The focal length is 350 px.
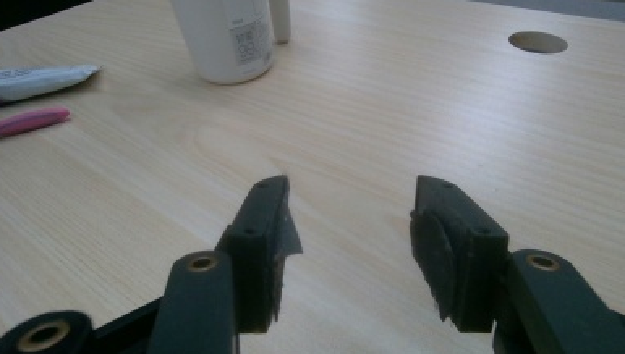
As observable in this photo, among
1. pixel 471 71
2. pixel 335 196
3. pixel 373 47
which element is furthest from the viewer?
pixel 373 47

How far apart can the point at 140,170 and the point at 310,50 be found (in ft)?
0.629

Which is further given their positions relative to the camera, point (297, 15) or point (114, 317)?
point (297, 15)

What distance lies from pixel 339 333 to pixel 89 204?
0.164 m

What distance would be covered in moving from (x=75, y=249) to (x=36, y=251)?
0.82 inches

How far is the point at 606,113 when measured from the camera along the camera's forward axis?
230 mm

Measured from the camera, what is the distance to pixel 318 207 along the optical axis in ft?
0.638

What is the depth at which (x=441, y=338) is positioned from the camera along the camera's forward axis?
0.458ft

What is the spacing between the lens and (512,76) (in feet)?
0.910

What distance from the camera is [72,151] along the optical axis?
248 mm

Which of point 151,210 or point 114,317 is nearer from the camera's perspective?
point 114,317

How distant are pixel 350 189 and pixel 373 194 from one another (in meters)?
0.013

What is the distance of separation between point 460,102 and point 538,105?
0.053 metres

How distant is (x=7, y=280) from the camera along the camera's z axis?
0.175 metres

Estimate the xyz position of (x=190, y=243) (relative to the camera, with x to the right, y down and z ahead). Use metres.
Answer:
(-0.063, 0.034, 0.183)

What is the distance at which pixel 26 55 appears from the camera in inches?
14.47

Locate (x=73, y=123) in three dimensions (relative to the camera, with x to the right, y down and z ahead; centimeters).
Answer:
(-18.3, -4.1, 27.2)

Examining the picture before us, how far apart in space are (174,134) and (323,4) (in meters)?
0.276

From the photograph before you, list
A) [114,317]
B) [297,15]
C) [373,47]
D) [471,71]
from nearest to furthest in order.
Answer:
[114,317]
[471,71]
[373,47]
[297,15]

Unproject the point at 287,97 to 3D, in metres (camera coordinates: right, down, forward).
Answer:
(-0.020, -0.062, 0.278)

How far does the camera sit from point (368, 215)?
188 mm

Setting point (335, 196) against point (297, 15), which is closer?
point (335, 196)

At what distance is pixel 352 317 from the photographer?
5.87 inches
